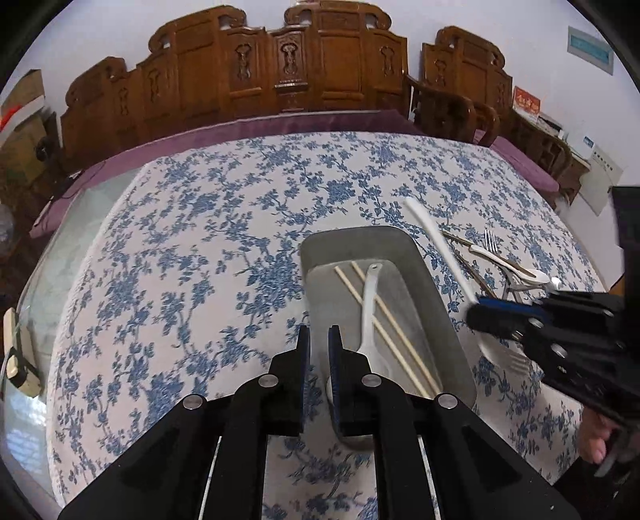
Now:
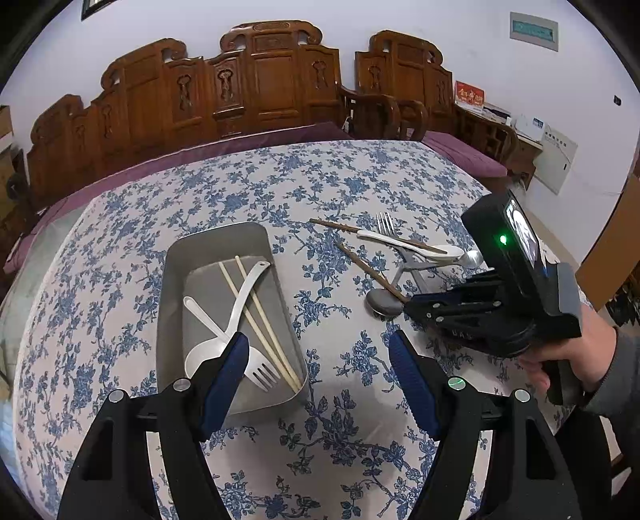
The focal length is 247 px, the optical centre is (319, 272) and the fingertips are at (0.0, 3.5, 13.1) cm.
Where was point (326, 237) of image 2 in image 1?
[443, 247]
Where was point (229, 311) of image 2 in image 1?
[360, 319]
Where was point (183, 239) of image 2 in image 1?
[322, 233]
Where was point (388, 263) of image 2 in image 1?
[496, 282]
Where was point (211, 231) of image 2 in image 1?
[350, 229]
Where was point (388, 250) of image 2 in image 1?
[494, 268]
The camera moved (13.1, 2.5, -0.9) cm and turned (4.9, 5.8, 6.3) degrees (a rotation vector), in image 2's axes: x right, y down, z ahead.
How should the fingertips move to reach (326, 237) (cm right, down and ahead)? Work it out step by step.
Same point in image 1: (443, 247)
Lens distortion: too large to triangulate
Estimated depth ≈ 34.6 cm
Right of the camera = (x - centre x) · depth / focal length = (326 - 319) · 34.6 / 247 = 1.0 cm
Down from the camera = (y - centre y) · depth / focal length = (237 - 272) · 34.6 / 247 = -4.9 cm
From the fingertips = (right, down, depth) - fingertips = (1.0, -4.9, 34.6) - (0.0, 3.5, 13.1) = (1.0, -8.4, 21.5) cm
Is that point where the fingertips would close? no
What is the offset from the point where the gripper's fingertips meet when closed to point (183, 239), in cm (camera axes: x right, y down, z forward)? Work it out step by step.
Same point in image 1: (322, 233)
Lens distortion: too large to triangulate
Estimated depth ≈ 26.2 cm
Right of the camera ≈ -16.3 cm
Down from the camera ≈ -3.9 cm
From the fingertips = (right, down, depth) - fingertips = (-16.3, -3.9, 26.2) - (0.0, 3.5, 13.1) = (-16.3, -7.4, 13.1) cm
Is that point where the fingertips would close? no
